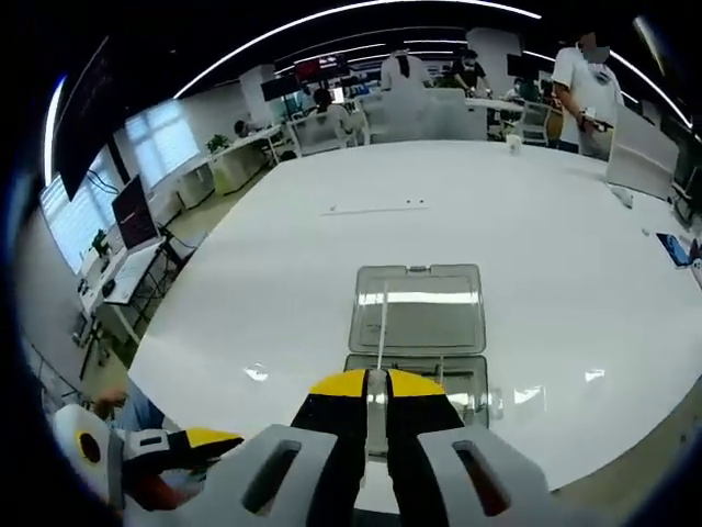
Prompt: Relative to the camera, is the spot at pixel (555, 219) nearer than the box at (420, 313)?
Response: no

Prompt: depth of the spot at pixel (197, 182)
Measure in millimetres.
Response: about 3323 millimetres

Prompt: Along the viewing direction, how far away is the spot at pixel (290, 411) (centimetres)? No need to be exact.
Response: about 26 centimetres

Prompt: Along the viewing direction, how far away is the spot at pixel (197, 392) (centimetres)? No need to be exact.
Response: about 28 centimetres

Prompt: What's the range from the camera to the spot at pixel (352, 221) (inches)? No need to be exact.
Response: about 21 inches

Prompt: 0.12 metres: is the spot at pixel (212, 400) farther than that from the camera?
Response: yes

